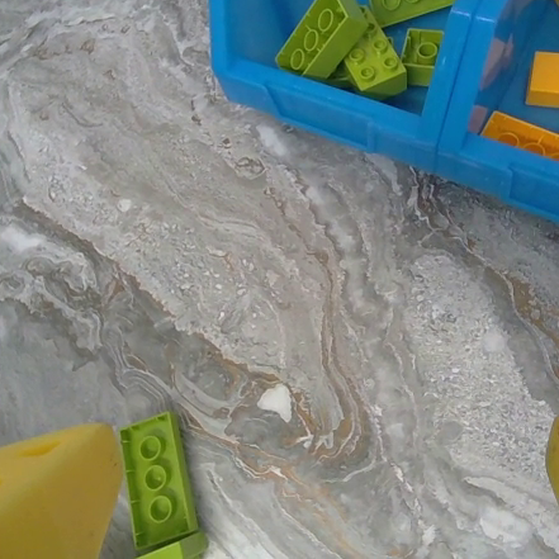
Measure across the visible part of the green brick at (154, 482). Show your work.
Real size ≈ 3.5 cm
Endpoints: (127, 488), (189, 476)
Size in the image = sqrt((189 - 127)^2 + (488 - 476)^2) = 63 px
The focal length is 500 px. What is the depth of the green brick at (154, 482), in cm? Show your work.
Distance from the camera = focal length * real size / size in the image = 500 * 3.5 / 63 = 27.8 cm
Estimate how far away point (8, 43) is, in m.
0.436
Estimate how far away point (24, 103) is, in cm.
40.6
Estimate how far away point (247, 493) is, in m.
0.269
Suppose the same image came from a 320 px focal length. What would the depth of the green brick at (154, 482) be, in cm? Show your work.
Distance from the camera = focal length * real size / size in the image = 320 * 3.5 / 63 = 17.8 cm
